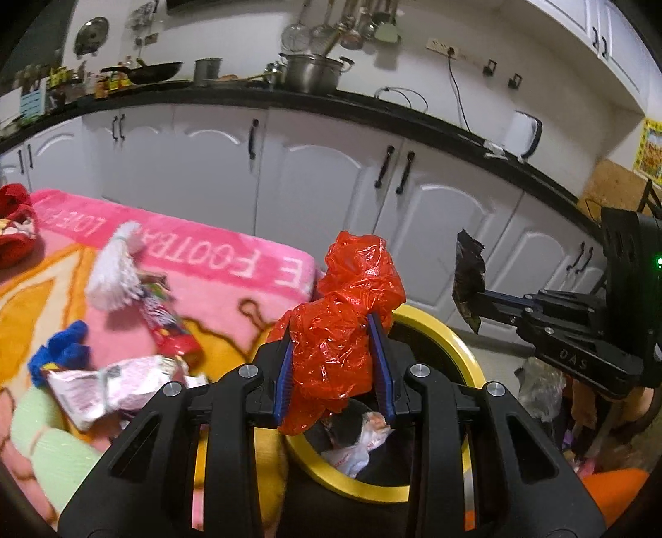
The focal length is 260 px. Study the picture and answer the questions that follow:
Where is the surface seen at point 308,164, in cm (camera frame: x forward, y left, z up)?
(69.6, 6.6, 28.5)

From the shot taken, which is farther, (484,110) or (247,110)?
(484,110)

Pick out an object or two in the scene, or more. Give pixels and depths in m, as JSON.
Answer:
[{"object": "red candy wrapper", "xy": [170, 327], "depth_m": 0.171}, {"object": "pink blanket", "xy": [215, 257], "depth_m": 0.287}, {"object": "yellow-rimmed bin", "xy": [459, 352], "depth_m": 0.312}, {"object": "crumpled red plastic bag", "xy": [348, 315], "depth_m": 0.118}]

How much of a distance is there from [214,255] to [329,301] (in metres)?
0.219

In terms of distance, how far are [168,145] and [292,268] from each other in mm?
846

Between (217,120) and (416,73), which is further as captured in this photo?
(416,73)

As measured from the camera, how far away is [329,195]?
2.424 ft

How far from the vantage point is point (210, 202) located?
33.40 inches

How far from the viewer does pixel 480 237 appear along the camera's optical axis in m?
0.689

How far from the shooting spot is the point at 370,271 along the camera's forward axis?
14.6 centimetres

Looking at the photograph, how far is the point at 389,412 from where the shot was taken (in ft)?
0.213

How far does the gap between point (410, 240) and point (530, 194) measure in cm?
41.9

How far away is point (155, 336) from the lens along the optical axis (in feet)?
0.540

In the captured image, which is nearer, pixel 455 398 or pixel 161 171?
pixel 455 398

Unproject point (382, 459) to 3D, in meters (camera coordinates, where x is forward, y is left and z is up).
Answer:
(0.366, -0.097, -0.367)

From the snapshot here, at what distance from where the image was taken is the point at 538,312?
0.433 feet

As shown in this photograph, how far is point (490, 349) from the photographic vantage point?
955mm

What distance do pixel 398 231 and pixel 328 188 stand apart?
0.248 metres
